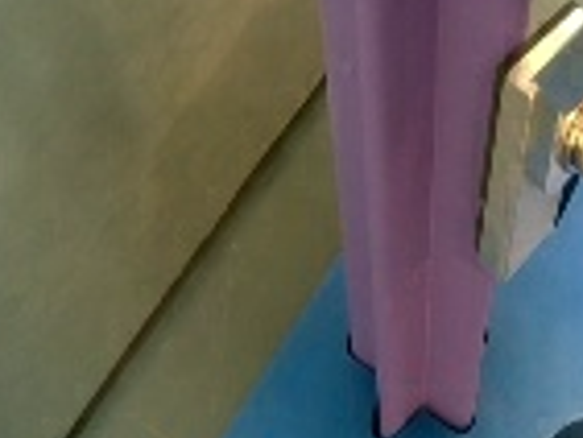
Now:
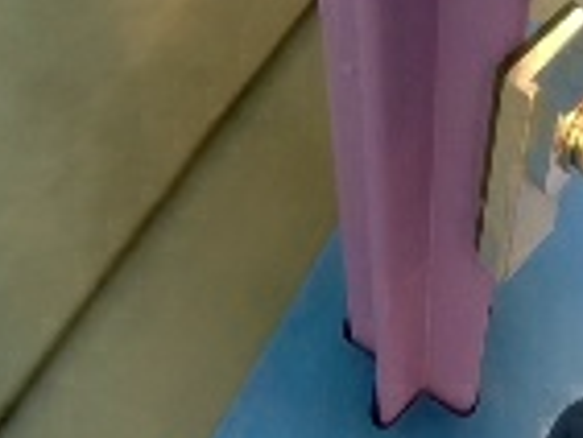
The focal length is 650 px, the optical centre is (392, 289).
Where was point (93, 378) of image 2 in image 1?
[146, 413]
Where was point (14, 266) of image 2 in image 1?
[70, 301]
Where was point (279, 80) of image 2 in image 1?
[321, 118]
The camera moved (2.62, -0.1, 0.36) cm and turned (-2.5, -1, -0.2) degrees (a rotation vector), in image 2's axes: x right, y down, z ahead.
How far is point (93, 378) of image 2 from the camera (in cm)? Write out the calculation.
In image 1: (146, 413)
Lens distortion: small, but non-square pixels can throw off triangulation
Depth ≈ 26.3 cm
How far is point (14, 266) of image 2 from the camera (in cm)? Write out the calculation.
In image 1: (70, 301)
Lens distortion: small
Corrected for the turn = (70, 301) rotated by (2.5, 1, 0.2) degrees = (84, 272)
Disparity in x = 84 − 14 = 70 px
Pixels from centre = 84 − 392 = -308 px
Depth = (focal length × move right − pixels from centre × move ahead) / disparity = (650 × 2.62 − (-308) × 0.36) / 70 = (1703 − (-110.88)) / 70 = 1813.88 / 70 = 25.9 cm
